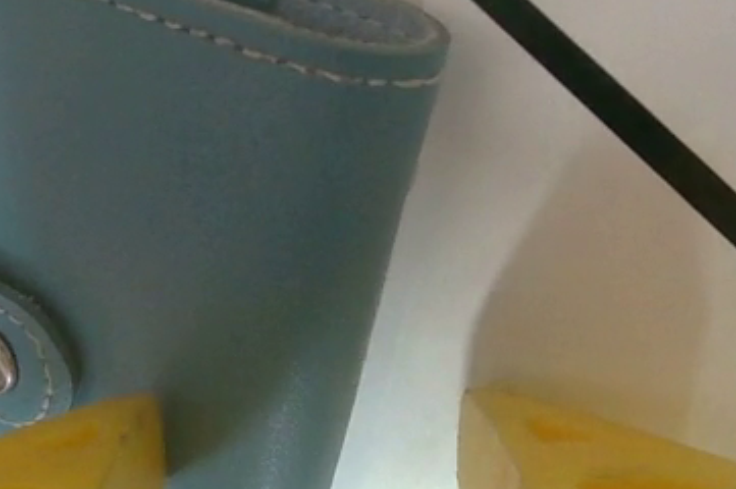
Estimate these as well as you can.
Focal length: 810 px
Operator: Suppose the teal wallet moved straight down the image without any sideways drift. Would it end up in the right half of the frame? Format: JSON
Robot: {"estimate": "no"}
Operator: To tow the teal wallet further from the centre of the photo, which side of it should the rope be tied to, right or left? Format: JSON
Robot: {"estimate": "left"}
